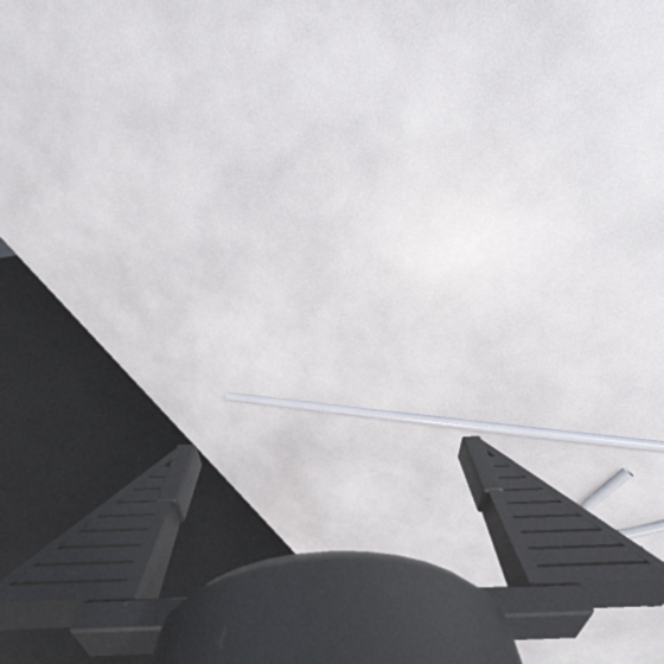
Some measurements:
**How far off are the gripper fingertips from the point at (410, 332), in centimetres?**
11.4 centimetres

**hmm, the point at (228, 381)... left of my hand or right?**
left

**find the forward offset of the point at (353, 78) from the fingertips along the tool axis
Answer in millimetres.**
136 millimetres

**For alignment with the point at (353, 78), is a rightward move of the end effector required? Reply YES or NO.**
YES

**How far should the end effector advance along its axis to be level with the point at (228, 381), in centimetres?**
12.4 centimetres

